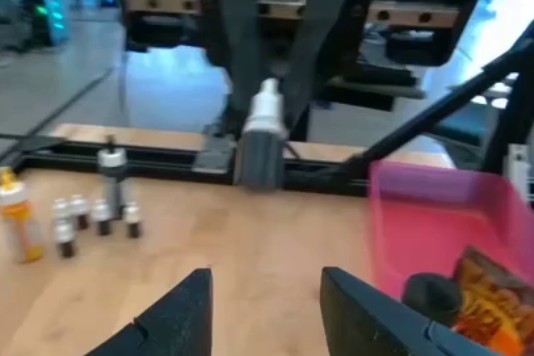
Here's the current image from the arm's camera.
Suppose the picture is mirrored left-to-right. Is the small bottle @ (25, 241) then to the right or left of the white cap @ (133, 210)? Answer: right
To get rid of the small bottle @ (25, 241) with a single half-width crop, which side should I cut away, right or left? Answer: left
